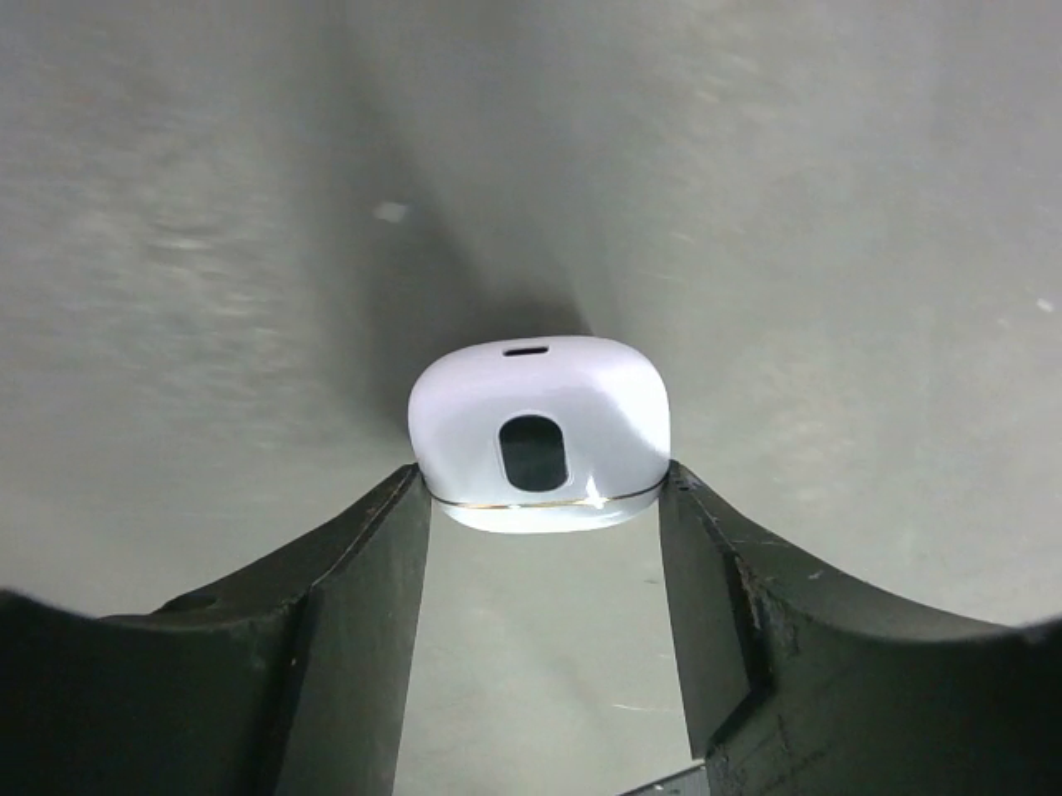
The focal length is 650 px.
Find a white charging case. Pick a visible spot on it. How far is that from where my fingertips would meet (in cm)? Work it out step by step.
Where the fingertips would meet: at (543, 482), depth ≈ 14.9 cm
White charging case: at (540, 435), depth ≈ 12.6 cm
Ahead = object depth − fingertip depth = 12.6 − 14.9 = -2.3 cm
Right of the fingertips ≈ -0.1 cm
Down from the fingertips ≈ -1.2 cm
Total distance = √(ahead² + right² + down²) = √((-2.3)² + (-0.1)² + (-1.2)²) = 2.6 cm
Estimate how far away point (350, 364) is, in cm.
13.9
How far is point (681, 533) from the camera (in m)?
0.12
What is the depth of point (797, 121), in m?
0.13
